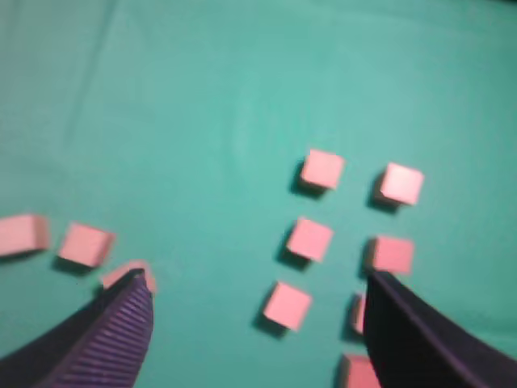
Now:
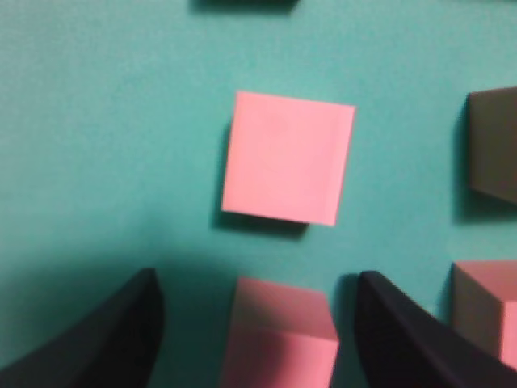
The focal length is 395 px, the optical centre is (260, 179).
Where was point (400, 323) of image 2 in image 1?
on the gripper
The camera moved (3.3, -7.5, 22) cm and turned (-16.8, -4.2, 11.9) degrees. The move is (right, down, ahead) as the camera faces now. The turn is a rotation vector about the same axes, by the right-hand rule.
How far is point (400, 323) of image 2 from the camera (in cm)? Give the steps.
Same point in image 1: it moves with the camera, so can't triangulate
Estimated depth ≈ 8.7 cm
